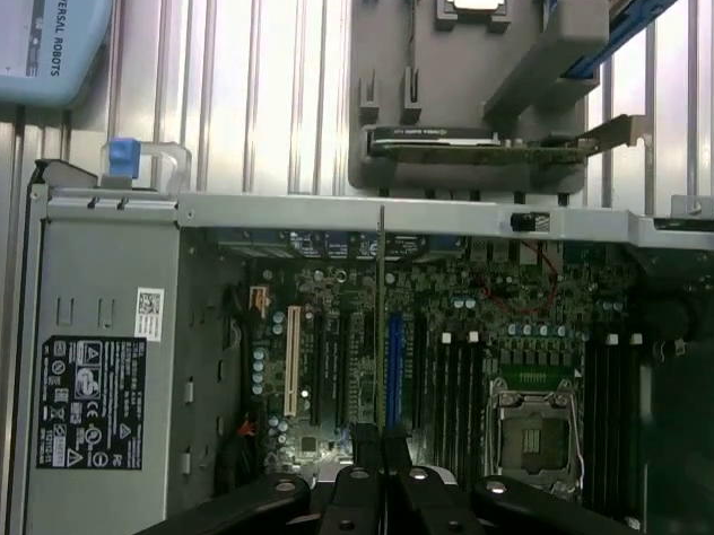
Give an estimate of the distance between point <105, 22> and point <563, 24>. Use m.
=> About 0.340 metres.
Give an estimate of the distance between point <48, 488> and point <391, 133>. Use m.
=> About 0.283 metres.
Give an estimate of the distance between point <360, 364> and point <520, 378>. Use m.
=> About 0.132 metres.
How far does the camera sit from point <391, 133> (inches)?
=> That's 12.3 inches.
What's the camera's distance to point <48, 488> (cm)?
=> That's 20.9 centimetres.
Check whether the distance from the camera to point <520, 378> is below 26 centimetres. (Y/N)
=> N
